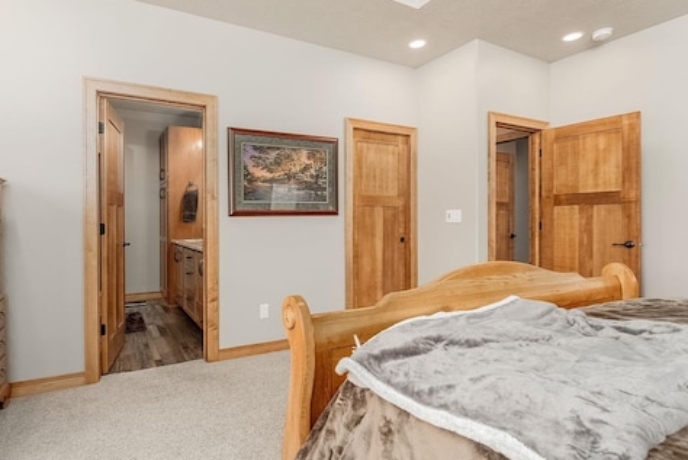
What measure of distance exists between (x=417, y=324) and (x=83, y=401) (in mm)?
2198

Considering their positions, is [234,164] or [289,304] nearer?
[289,304]

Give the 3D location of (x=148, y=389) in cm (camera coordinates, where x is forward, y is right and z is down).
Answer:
(239, -128, 104)

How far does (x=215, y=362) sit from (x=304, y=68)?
255 cm

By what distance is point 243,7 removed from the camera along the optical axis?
2.73m

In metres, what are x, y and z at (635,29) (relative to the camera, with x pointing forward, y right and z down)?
(3.47, 2.36, -1.65)

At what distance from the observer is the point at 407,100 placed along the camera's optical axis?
13.1 feet

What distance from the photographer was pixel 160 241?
17.6 ft

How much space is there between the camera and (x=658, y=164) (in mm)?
3476

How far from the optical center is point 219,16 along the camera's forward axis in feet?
9.32

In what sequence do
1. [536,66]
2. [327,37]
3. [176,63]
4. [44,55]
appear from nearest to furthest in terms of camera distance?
1. [44,55]
2. [176,63]
3. [327,37]
4. [536,66]

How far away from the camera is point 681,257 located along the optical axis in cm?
335

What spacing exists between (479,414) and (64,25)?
10.3ft

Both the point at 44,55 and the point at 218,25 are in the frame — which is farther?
the point at 218,25

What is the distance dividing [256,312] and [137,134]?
3.72 m

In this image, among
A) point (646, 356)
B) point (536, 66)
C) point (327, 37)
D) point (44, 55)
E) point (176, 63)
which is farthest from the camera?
point (536, 66)

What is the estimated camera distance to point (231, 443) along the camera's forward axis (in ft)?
6.10

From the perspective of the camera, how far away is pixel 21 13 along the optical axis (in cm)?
219

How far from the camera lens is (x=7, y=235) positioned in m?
2.19

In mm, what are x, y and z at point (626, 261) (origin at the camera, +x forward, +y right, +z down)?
(3471, 2271, 257)

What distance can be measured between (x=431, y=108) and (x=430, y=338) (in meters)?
3.21

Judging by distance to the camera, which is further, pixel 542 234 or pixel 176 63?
pixel 542 234

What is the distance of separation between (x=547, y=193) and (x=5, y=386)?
14.9 ft
